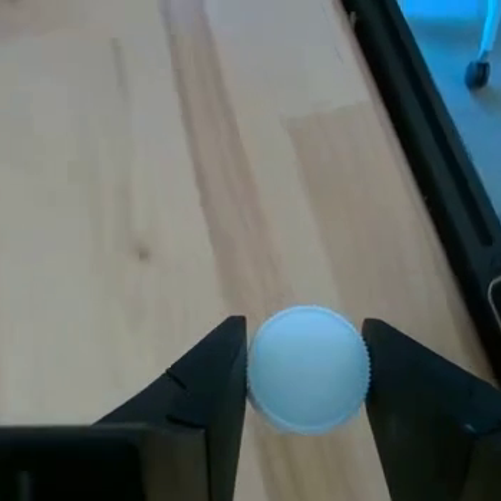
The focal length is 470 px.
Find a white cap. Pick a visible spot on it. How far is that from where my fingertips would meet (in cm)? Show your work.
Where the fingertips would meet: pixel (309, 344), depth ≈ 11.0 cm
White cap: pixel (309, 375), depth ≈ 9.7 cm
Forward = object depth − fingertip depth = 9.7 − 11.0 = -1.3 cm
Right of the fingertips ≈ -0.1 cm
Down from the fingertips ≈ 0.4 cm
Total distance = √(forward² + right² + down²) = √((-1.3)² + (-0.1)² + 0.4²) = 1.4 cm
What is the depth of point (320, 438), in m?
0.175
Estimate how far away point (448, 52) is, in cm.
131.7
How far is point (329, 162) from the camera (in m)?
0.218
